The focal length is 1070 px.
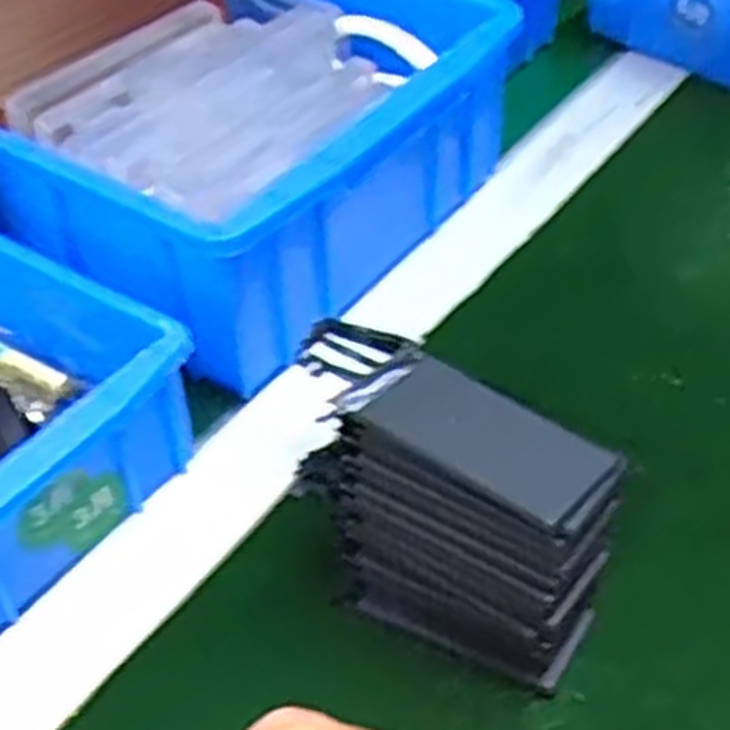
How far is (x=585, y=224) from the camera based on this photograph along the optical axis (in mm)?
514

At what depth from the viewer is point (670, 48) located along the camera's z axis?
0.61 metres

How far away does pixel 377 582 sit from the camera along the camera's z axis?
1.141 feet

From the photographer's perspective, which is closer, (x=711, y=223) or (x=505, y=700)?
(x=505, y=700)

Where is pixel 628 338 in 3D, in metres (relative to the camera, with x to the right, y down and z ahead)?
(0.113, -0.011, 0.455)

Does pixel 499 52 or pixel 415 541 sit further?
pixel 499 52

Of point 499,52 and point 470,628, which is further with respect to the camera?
point 499,52

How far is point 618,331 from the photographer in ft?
1.50

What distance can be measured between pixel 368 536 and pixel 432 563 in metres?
0.03

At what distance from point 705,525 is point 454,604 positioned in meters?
0.10

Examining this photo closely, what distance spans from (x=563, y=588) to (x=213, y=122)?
241 mm

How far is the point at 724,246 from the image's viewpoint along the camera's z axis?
0.50 m

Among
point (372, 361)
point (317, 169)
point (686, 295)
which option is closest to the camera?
point (372, 361)

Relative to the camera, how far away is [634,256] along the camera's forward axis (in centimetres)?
50.8

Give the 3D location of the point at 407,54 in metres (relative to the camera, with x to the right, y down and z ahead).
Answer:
(0.020, -0.128, 0.473)

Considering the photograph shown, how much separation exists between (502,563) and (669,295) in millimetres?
218

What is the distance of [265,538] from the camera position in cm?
38.5

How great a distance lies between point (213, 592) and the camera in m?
0.37

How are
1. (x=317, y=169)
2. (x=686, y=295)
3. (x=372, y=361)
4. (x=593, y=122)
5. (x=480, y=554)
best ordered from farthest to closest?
(x=593, y=122) > (x=686, y=295) > (x=317, y=169) > (x=372, y=361) > (x=480, y=554)

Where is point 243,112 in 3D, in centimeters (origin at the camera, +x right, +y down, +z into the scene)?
(-4.6, -9.7, 44.9)

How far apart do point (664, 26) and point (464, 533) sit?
399 millimetres

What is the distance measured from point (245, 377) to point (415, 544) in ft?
0.40

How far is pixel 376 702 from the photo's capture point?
0.33 meters
